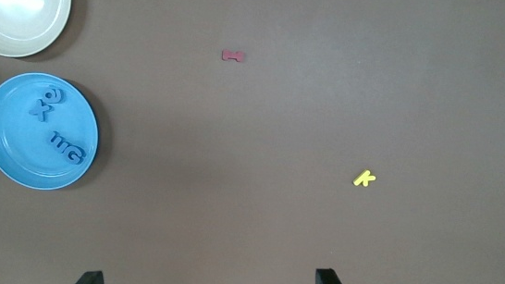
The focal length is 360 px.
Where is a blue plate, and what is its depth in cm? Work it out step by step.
Location: (39, 120)
Opposite edges: (40, 73), (40, 189)
Size in pixels = 189 − 73 = 116 px
True size ≈ 19.6 cm
Distance = focal length × true size ÷ size in pixels = 360 × 19.6 ÷ 116 = 60.8 cm
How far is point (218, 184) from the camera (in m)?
0.623
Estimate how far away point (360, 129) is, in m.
0.598
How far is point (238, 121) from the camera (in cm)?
60.4
